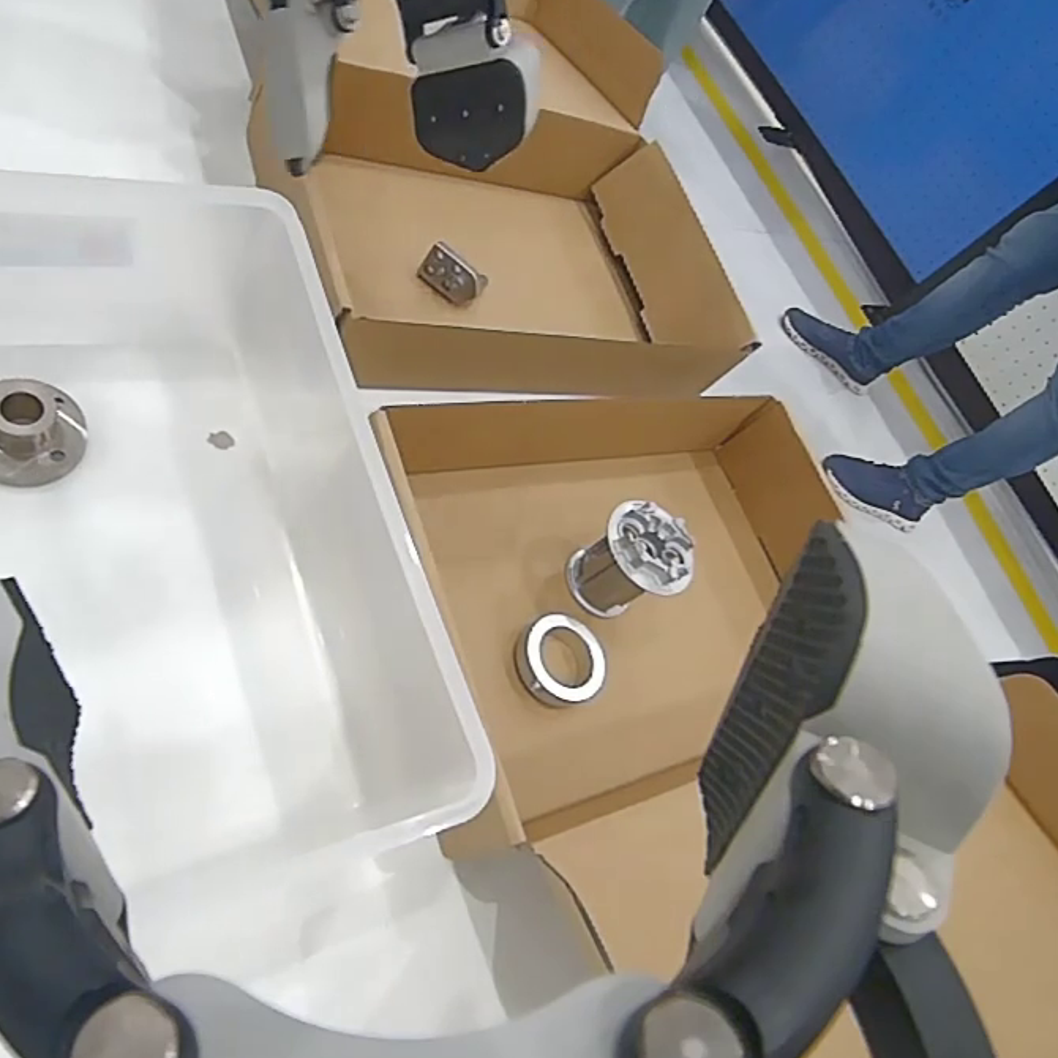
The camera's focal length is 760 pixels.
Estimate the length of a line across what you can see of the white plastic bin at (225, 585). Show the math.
Real size: about 30.4 cm
Opposite edges: (105, 180), (184, 892)
Size in pixels = sqrt((184 - 105)^2 + (892 - 180)^2) = 716 px
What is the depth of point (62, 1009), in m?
0.062
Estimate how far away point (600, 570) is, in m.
0.426
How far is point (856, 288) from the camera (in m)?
2.044
